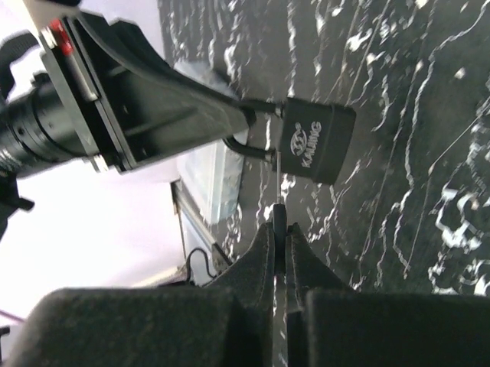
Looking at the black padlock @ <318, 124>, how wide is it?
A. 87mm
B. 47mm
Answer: B
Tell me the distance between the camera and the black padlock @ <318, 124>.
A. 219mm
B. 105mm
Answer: A
